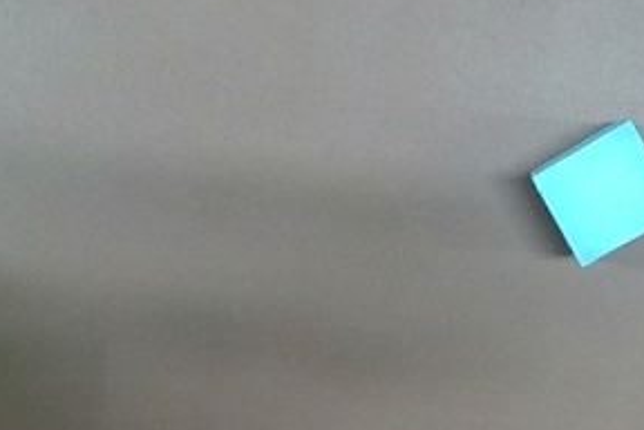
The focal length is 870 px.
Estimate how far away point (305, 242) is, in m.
0.552
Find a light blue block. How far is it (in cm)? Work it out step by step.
Pixel: (604, 193)
Opposite edges: (576, 143), (628, 243)
Size in the image = sqrt((628 - 576)^2 + (243 - 143)^2) = 113 px
Actual size ≈ 6.1 cm
Distance from the camera = focal length * actual size / size in the image = 870 * 6.1 / 113 = 47.0 cm
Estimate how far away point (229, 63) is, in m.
0.537
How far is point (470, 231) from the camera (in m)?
0.540
